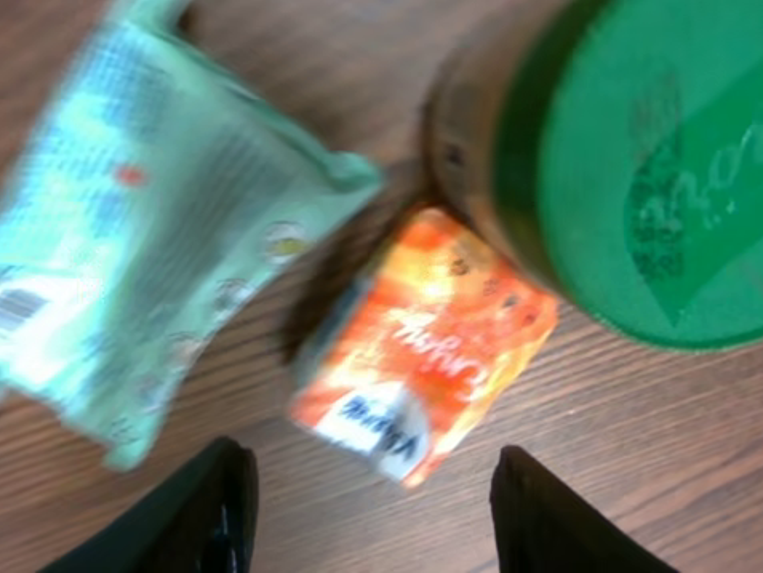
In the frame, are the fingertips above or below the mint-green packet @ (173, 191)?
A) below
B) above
A
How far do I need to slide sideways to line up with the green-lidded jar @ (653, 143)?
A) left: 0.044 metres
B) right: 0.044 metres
B
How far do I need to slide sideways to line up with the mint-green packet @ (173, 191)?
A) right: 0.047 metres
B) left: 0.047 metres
B
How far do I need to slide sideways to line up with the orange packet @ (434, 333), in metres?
right: 0.019 metres
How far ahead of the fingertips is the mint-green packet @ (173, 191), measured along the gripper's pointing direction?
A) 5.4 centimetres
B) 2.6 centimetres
A
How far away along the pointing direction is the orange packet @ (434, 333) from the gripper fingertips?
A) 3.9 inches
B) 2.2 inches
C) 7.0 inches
B
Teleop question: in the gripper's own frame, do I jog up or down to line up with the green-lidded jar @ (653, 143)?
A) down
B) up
B
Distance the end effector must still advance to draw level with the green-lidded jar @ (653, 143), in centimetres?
0.9 centimetres
